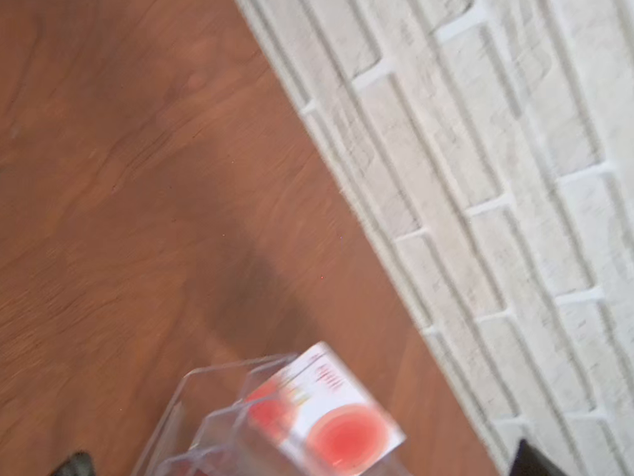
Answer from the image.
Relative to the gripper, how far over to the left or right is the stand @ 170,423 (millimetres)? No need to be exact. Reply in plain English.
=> It comes to 85mm left.
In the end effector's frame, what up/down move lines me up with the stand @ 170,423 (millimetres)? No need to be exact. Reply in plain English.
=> It's 140mm down in the gripper's frame.
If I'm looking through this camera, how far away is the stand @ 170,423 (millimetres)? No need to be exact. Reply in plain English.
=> The depth is 273mm.
